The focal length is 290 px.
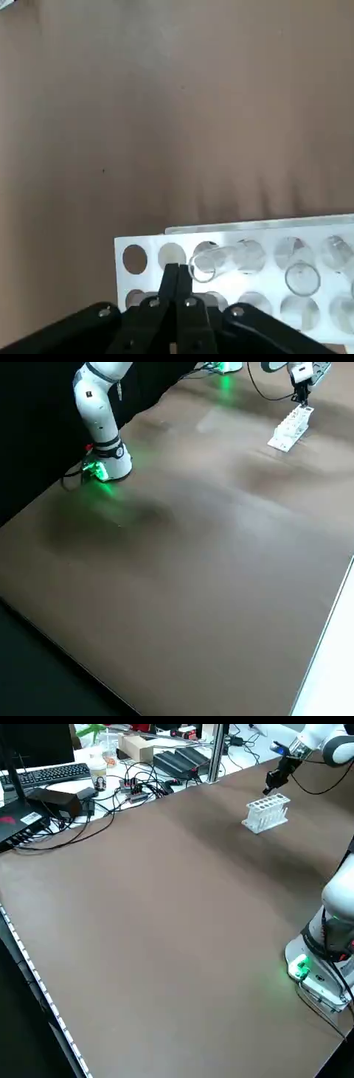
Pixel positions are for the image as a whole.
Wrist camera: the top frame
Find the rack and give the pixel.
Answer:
[291,224]

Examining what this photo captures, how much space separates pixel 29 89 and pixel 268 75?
0.34 meters

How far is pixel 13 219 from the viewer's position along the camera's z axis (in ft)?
1.36

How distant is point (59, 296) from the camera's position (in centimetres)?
36.7

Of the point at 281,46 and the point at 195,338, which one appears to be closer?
the point at 195,338

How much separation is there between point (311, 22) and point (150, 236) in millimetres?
250

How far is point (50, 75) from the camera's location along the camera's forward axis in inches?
16.07

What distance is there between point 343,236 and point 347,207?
0.10 m

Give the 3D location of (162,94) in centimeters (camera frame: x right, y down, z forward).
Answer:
(-1.6, -9.5, 33.0)

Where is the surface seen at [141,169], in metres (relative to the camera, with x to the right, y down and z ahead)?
(-0.041, -0.009, 0.333)

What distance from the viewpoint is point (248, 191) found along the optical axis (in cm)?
27.9

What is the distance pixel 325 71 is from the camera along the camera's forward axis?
25.8 centimetres

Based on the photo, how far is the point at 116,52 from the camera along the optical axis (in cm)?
36.3

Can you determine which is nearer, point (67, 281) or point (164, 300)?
point (164, 300)

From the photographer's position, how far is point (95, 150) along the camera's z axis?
1.191ft

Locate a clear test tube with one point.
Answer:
[219, 259]

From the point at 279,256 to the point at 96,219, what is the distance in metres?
0.24

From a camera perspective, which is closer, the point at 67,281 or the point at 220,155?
the point at 220,155

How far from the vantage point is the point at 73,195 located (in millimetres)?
372
